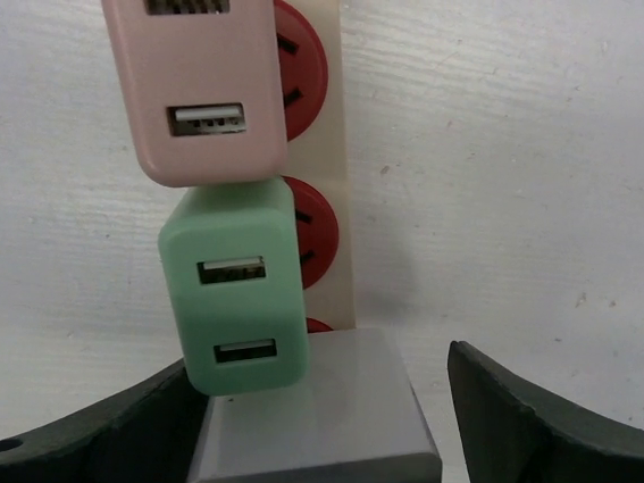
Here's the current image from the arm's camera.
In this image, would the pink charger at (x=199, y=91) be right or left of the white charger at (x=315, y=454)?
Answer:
left
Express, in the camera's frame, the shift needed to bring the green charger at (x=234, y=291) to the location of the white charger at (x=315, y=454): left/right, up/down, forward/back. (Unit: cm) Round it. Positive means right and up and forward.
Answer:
[+2, -4, +1]
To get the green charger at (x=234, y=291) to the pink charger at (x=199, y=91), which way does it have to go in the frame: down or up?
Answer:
up
